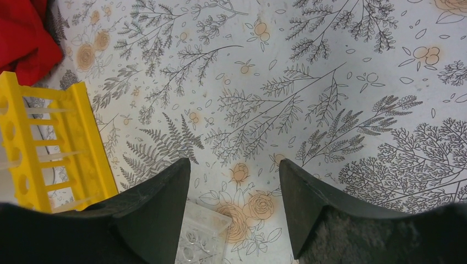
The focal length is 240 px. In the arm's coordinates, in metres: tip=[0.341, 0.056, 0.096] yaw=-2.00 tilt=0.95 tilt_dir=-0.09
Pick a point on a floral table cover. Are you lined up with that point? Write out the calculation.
Floral table cover: at (237, 84)
Going straight down, the gripper lands at: (275, 153)
Error right in the picture: about -0.040 m
Error up in the picture: about 0.071 m
Picture right, in the arm's axes = (cos(yaw), sin(yaw)) = (cos(-2.00), sin(-2.00)) = (-0.416, -0.909)
Picture up, in the arm's axes = (-sin(yaw), cos(yaw)) = (0.909, -0.416)
Move = error right * picture right + error up * picture up = -0.040 * (-0.416, -0.909) + 0.071 * (0.909, -0.416) = (0.081, 0.007) m
Goal = tip + move = (0.341, 0.056) + (0.081, 0.007) = (0.422, 0.063) m
Length of the move = sqrt(0.081^2 + 0.007^2) = 0.081 m
Lined up (within 0.02 m)? 0.081 >= 0.02, so no
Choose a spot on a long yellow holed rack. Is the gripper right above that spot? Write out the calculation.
Long yellow holed rack: at (91, 182)
Going straight down, the gripper lands at: (275, 153)
Error right in the picture: about -0.253 m
Error up in the picture: about -0.048 m
Picture right, in the arm's axes = (cos(yaw), sin(yaw)) = (cos(-2.00), sin(-2.00)) = (-0.416, -0.909)
Picture up, in the arm's axes = (-sin(yaw), cos(yaw)) = (0.909, -0.416)
Move = error right * picture right + error up * picture up = -0.253 * (-0.416, -0.909) + (-0.048) * (0.909, -0.416) = (0.062, 0.250) m
Goal = tip + move = (0.341, 0.056) + (0.062, 0.250) = (0.403, 0.306) m
Length of the move = sqrt(0.062^2 + 0.250^2) = 0.258 m
Lined up (within 0.02 m)? 0.258 >= 0.02, so no
